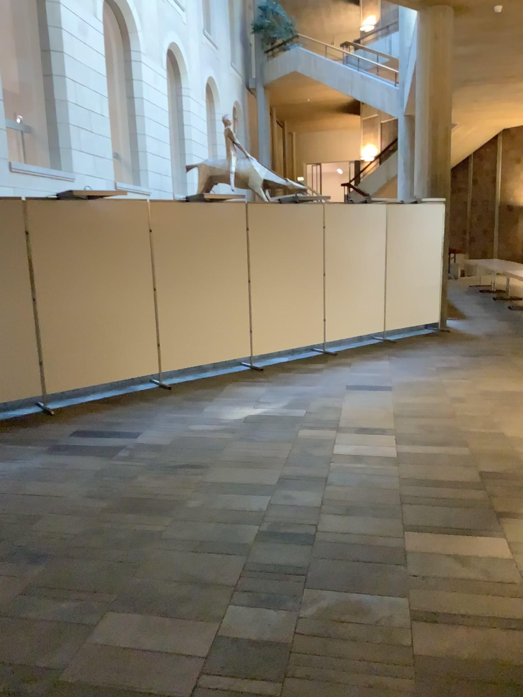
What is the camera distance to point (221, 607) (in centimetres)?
246

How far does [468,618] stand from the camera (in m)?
2.34

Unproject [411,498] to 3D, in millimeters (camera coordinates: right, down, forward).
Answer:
(888, 926, 3402)

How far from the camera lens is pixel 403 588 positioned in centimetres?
256

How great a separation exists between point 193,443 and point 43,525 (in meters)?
1.42

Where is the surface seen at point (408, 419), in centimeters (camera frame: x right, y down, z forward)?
(124, 65, 482)

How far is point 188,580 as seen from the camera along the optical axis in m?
2.66

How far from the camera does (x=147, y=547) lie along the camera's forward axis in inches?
116

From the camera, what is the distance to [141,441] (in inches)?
177

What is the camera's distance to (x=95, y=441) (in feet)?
14.8

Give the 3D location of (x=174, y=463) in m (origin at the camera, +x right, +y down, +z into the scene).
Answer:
(-0.60, 0.86, 4.05)

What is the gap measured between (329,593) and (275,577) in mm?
273

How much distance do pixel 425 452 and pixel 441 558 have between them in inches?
54.6

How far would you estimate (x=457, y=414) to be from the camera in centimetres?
493

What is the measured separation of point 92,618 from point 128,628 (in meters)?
0.18

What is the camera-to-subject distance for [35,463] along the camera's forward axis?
409cm

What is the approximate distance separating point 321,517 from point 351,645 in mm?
1026
